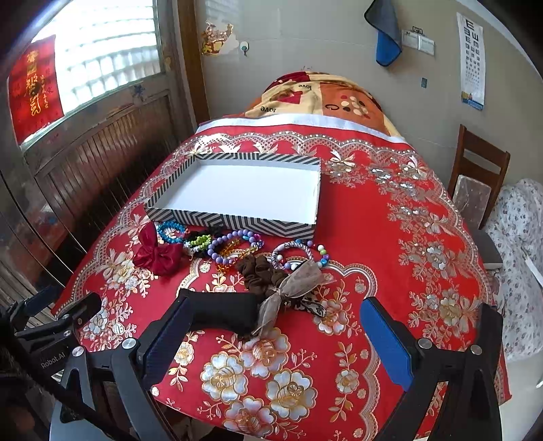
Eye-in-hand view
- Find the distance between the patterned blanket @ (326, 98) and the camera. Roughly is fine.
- It's roughly 63 centimeters from the lens.
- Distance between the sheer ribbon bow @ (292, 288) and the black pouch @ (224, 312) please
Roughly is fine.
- It comes to 8 centimeters.
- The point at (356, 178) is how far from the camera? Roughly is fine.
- Around 45 centimeters.
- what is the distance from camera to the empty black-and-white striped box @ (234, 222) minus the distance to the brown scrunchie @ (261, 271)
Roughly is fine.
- Roughly 6 centimeters.
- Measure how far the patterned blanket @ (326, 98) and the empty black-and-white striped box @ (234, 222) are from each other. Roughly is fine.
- Just about 64 centimeters.
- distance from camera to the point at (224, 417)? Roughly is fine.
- Looks like 16 centimeters.
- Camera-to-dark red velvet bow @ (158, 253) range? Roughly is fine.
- I'd estimate 30 centimeters.
